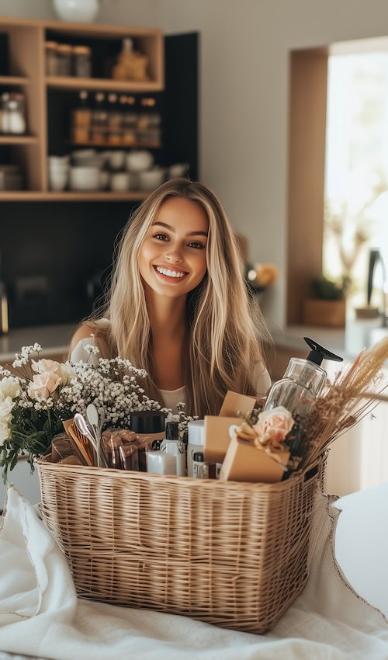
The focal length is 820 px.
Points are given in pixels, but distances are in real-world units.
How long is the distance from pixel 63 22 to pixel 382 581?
10.0ft

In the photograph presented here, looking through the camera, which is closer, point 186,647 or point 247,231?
point 186,647

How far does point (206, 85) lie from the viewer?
163 inches

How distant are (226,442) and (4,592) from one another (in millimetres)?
382

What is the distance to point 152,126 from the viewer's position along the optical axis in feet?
13.4

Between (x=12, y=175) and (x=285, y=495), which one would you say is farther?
(x=12, y=175)

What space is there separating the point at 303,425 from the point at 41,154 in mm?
2913

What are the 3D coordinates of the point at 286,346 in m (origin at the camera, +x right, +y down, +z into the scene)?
(0.42, 0.08, 3.69)

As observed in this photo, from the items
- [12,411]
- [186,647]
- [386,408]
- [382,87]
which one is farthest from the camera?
[382,87]

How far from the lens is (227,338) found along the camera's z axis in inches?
69.9

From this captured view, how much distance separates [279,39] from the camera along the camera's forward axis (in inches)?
147

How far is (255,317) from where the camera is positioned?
2012 mm

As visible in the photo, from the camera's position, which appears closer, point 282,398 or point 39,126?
point 282,398

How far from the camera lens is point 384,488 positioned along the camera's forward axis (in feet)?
5.86

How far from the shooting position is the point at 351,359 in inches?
133

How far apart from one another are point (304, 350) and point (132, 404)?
7.76ft

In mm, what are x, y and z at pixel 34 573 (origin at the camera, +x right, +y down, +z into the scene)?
(-229, 349, 1175)

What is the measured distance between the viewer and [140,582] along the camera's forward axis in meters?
1.07

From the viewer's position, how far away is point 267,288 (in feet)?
13.1

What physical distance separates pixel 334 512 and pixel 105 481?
404mm

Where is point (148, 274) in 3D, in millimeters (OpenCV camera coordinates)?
(-95, -116, 1719)

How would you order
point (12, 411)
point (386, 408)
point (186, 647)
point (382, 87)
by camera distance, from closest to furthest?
point (186, 647) → point (12, 411) → point (386, 408) → point (382, 87)

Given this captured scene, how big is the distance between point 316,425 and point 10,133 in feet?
9.67
